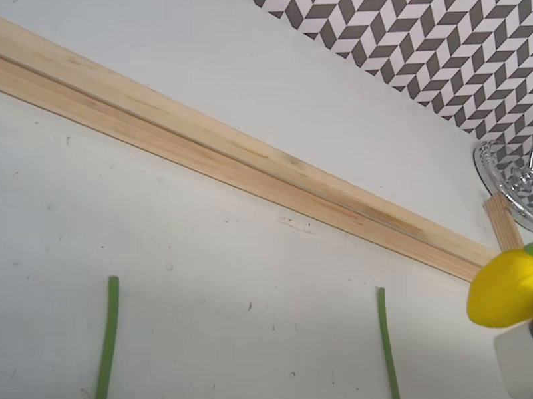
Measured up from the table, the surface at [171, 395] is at 0.000 m.
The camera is 0.241 m above the table.
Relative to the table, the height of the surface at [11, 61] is 0.032 m.
